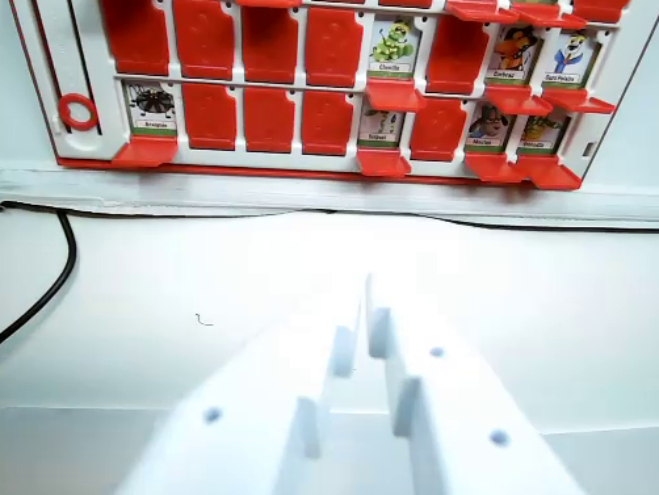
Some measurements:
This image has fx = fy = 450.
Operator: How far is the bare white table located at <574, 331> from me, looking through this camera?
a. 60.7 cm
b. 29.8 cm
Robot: b
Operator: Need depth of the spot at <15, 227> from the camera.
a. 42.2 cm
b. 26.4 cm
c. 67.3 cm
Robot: b
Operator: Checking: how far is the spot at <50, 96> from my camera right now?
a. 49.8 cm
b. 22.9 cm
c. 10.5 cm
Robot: b
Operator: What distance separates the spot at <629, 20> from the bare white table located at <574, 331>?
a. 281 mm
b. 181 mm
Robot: b
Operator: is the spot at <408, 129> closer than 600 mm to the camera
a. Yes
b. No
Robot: a
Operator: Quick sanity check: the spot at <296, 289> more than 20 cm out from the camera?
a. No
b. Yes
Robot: b
